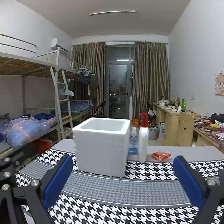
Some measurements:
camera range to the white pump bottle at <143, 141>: 44 centimeters
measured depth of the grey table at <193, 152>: 50 centimeters
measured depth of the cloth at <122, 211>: 23 centimeters
